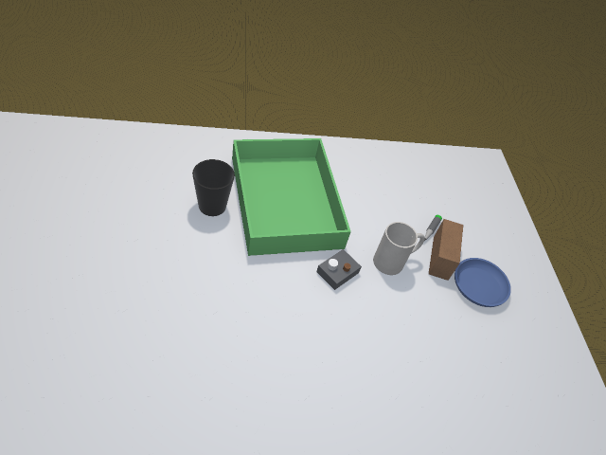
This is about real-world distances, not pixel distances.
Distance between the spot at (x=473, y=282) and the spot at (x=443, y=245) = 12 centimeters
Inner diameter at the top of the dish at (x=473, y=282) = 12 centimeters
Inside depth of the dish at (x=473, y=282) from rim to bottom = 2 centimeters
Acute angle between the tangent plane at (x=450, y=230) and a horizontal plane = 0°
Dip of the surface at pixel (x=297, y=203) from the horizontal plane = 0°
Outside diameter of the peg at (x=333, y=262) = 2 centimeters
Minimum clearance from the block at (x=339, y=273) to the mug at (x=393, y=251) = 5 centimeters
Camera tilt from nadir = 40°
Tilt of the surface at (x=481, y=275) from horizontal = 1°
